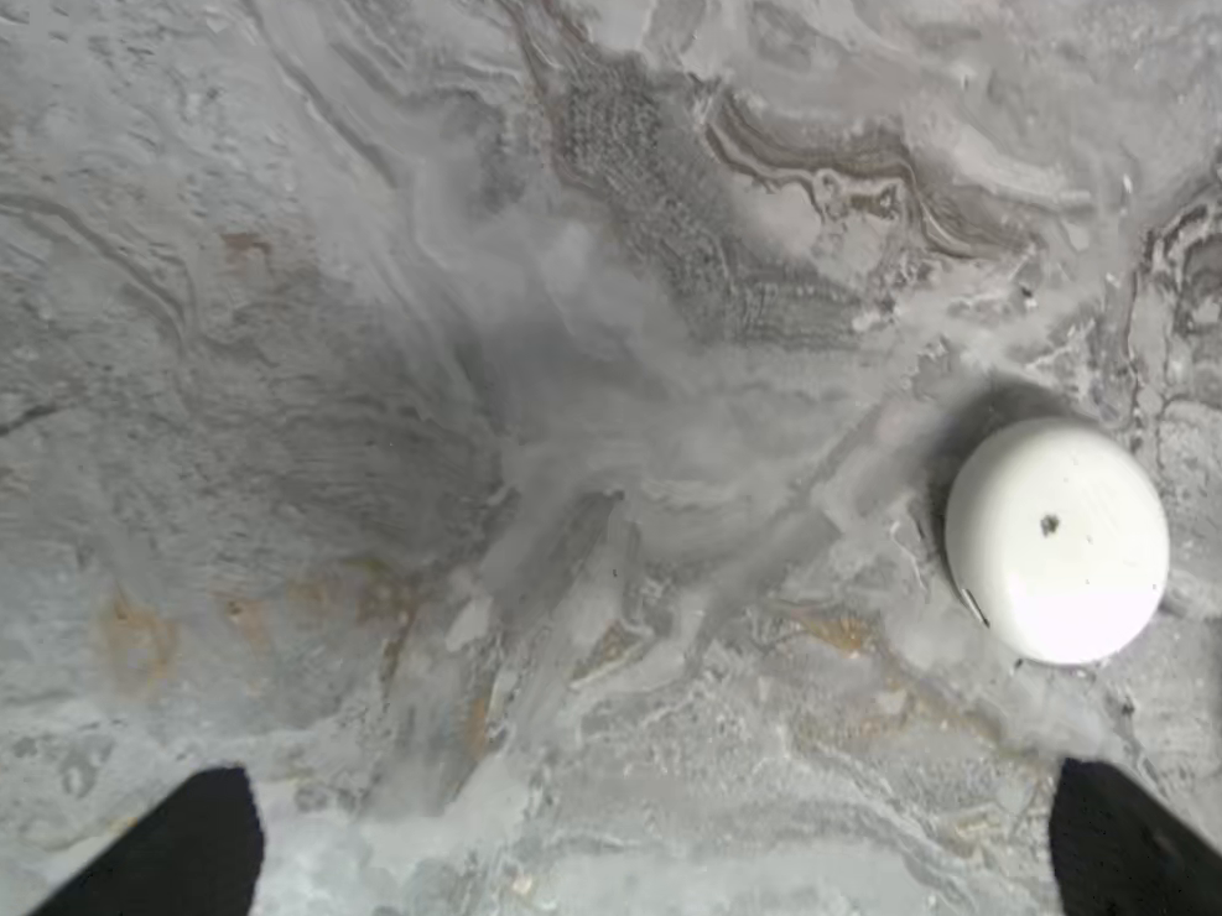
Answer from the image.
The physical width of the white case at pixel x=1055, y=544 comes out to 49 mm.
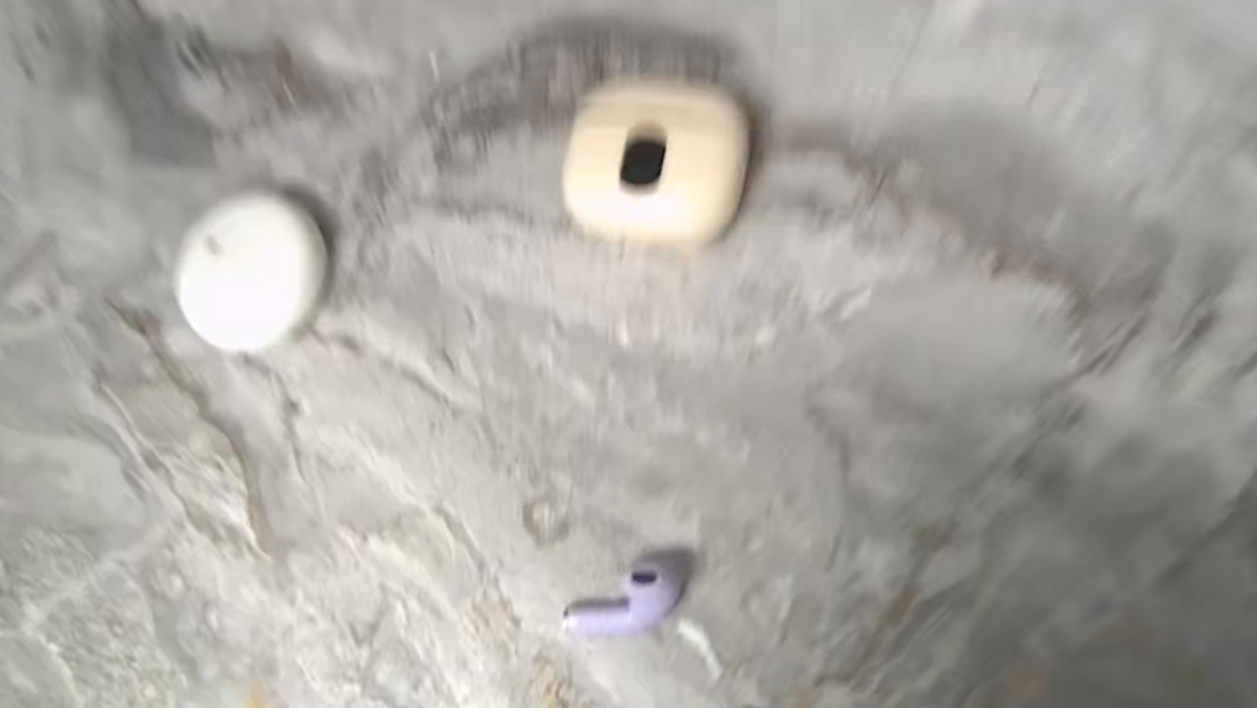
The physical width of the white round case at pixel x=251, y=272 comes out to 50 mm.
